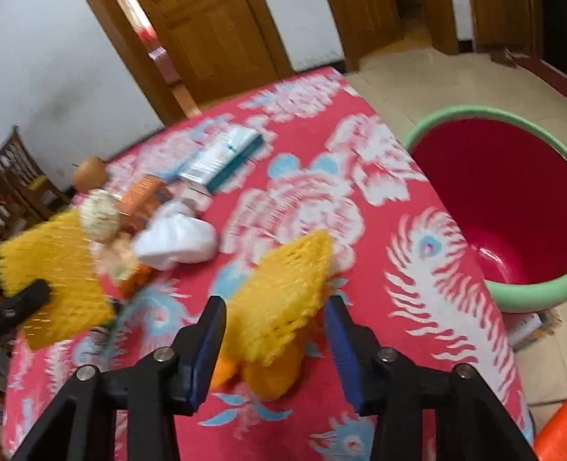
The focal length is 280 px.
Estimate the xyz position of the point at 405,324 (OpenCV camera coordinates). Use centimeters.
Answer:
(6.9, 5.3, 13.8)

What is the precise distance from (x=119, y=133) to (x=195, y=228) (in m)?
2.028

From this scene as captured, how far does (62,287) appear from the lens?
139 millimetres

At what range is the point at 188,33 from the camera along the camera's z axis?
156.0 centimetres

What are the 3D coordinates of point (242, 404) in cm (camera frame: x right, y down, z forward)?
(-2.3, 10.2, 13.6)

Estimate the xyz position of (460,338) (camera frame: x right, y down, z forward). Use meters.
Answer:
(0.098, 0.059, 0.120)

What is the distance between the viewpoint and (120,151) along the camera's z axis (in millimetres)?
1804

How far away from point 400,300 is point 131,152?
0.520 metres

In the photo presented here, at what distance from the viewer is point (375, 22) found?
165.7 cm

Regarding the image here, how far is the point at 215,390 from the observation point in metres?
0.146

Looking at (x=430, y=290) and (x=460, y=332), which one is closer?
(x=460, y=332)

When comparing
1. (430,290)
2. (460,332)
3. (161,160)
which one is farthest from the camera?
(161,160)

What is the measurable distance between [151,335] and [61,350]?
0.146 metres

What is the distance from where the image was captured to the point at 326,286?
17.0 centimetres

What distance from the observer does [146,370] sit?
6.5 cm

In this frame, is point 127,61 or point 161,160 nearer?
point 161,160

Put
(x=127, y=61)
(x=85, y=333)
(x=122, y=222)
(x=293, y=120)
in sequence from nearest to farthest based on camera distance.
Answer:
(x=85, y=333)
(x=122, y=222)
(x=293, y=120)
(x=127, y=61)

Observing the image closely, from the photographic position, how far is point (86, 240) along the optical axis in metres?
0.155

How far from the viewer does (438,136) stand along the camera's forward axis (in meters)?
0.276

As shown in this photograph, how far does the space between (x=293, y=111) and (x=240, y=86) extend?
6.126ft

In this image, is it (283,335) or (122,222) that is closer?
(283,335)

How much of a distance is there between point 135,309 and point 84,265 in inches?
2.78

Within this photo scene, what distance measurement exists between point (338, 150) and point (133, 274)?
0.218m
